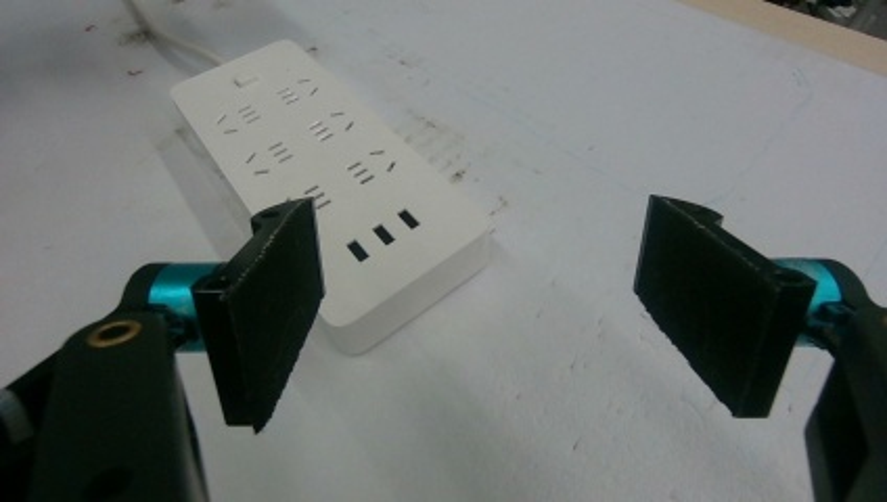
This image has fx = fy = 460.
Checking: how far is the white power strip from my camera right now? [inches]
8.2 inches
